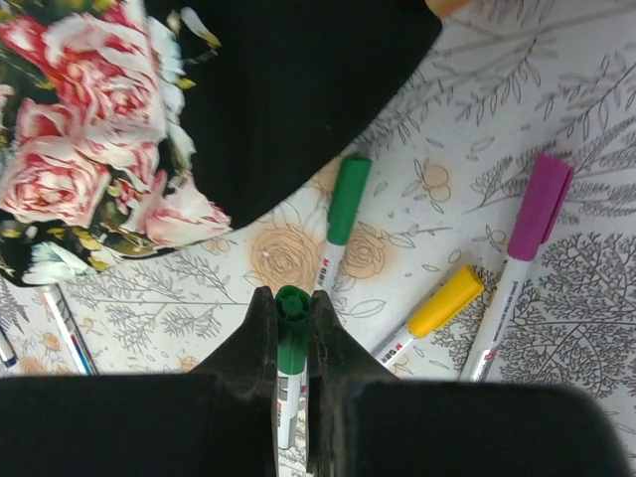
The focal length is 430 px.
Operator: Nearer to camera: the spot at (316, 81), or the spot at (32, 347)?
Robot: the spot at (316, 81)
Operator: Camera distance of the spot at (287, 173)?
Robot: 0.180m
Operator: Distance of the spot at (584, 205) from the lens?
Robot: 0.170m
Operator: Is the spot at (614, 173) nearer to the camera than the spot at (30, 306), or the other way round?
Robot: the spot at (614, 173)
Operator: How far off is the spot at (316, 81) from the spot at (287, 173)?
Robot: 0.040m
Operator: I want to know how far the spot at (226, 90) is from the camera.
Robot: 0.164m
Operator: How far from the spot at (614, 173) is the spot at (30, 306)?
Robot: 0.387m
Operator: Could you tell me how far apart the spot at (226, 90) and the spot at (32, 347) really are?
Robot: 0.318m
